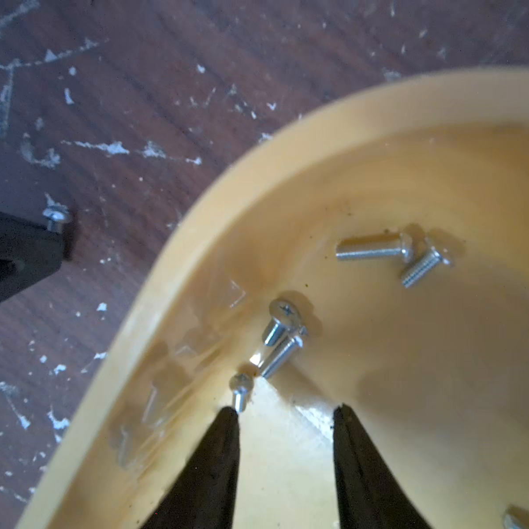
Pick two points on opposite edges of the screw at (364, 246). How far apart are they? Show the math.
Physical size ≈ 2.4 cm
Edges: (337, 245), (412, 248)
Size in the image = √((412 - 337)² + (248 - 245)²) = 75 px
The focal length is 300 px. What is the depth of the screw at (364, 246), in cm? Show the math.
Depth = focal length · physical size / size in the image = 300 · 2.4 / 75 = 9.6 cm
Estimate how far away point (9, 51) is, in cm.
11.9
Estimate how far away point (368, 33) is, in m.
0.092
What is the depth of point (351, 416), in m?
0.088
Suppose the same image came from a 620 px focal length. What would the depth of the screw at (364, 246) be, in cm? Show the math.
Depth = focal length · physical size / size in the image = 620 · 2.4 / 75 = 19.8 cm
